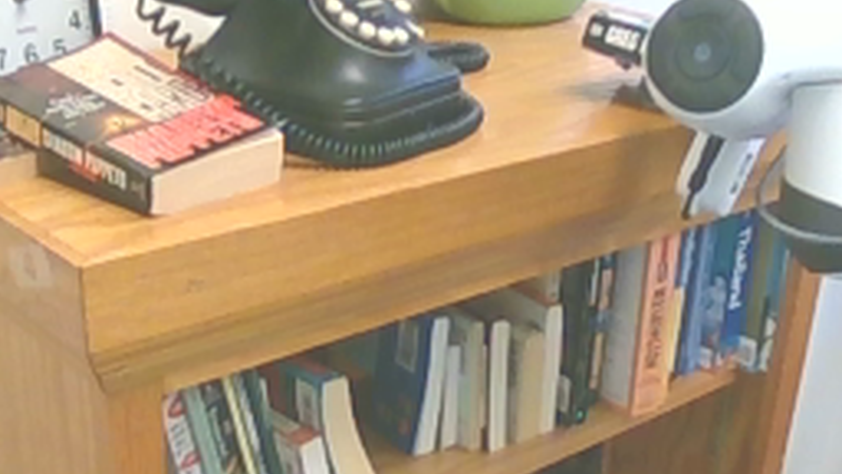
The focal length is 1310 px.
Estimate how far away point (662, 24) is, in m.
0.75
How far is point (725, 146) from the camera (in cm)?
90.5
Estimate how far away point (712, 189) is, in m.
0.91
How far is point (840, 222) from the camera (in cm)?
74.6
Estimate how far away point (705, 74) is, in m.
0.73
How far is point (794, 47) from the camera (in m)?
0.72
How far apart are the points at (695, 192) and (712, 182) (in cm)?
1.9
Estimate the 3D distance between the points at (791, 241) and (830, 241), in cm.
3.1
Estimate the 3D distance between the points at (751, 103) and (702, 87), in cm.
2.9
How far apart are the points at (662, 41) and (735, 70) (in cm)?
4.8
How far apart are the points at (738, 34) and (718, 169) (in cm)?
19.7
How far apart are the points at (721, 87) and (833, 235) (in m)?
0.11
